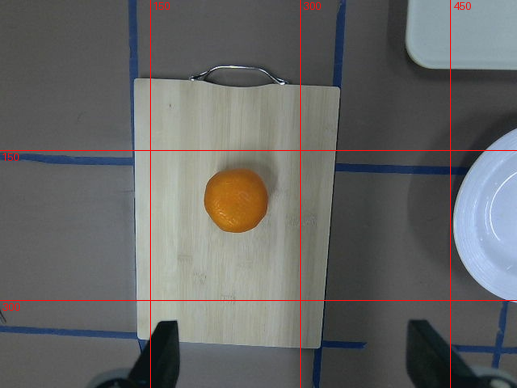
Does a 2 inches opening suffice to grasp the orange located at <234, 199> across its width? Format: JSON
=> {"answer": false}
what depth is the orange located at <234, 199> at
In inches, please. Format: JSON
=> {"answer_in": 15.3}
